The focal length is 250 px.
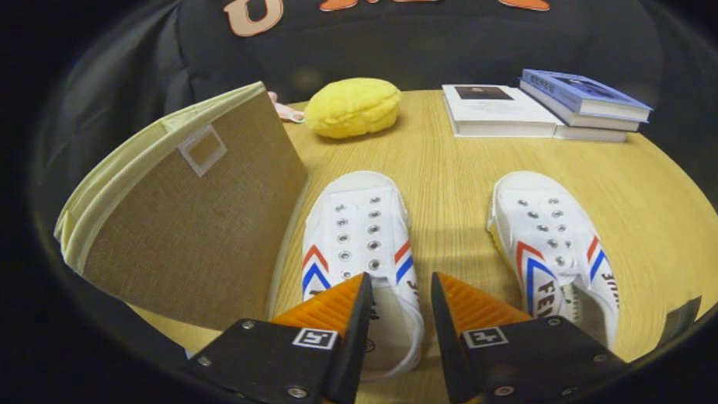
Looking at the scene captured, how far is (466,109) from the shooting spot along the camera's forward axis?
37.4 centimetres

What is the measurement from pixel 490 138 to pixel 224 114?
0.351 metres

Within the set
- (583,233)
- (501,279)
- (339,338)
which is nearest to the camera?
(339,338)

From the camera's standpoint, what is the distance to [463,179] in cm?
27.4

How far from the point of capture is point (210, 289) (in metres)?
0.135

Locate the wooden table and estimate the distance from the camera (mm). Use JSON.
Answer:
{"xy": [446, 164], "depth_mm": 305}

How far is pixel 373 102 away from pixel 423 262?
271mm

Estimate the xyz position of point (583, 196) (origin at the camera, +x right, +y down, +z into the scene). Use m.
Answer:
(0.253, -0.003, 0.207)

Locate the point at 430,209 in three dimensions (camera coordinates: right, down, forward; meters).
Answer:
(0.071, 0.009, 0.249)

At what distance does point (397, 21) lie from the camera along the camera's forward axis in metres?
0.561

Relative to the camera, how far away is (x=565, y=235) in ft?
0.436

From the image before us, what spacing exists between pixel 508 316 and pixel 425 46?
80.1 centimetres

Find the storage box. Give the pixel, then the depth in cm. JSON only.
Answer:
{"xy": [196, 227], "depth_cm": 13.5}

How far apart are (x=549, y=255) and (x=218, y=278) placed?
21.8 centimetres

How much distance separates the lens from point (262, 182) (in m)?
0.222

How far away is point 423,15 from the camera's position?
0.532 meters

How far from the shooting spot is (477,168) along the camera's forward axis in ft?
0.939

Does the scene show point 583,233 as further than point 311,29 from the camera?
No

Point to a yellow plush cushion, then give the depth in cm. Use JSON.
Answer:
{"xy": [353, 108], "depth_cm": 34.4}

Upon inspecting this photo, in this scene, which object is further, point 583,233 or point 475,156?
point 475,156
